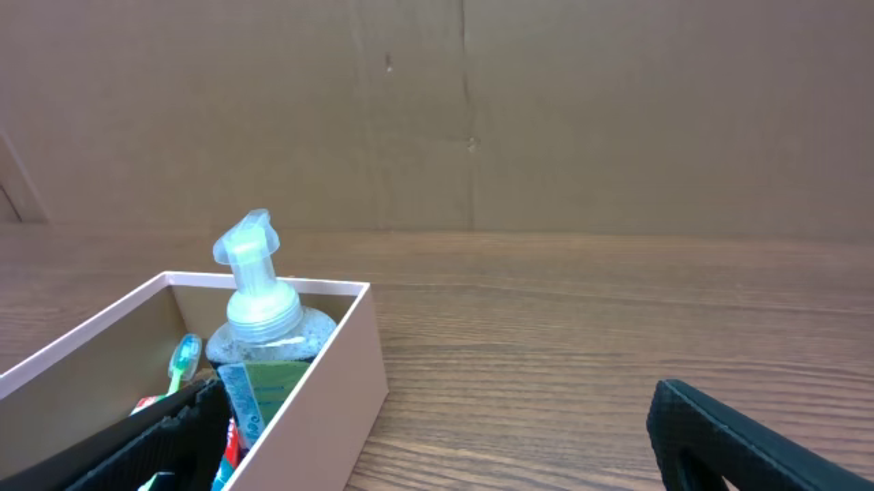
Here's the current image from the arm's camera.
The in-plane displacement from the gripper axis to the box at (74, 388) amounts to 25.2 centimetres left and 14.8 centimetres down.
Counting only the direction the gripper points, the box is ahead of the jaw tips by 16.4 centimetres.
